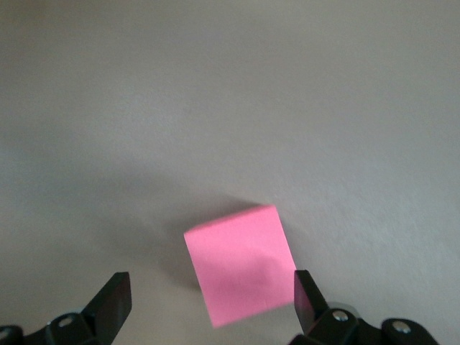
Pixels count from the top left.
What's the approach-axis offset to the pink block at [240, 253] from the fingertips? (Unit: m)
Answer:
0.008
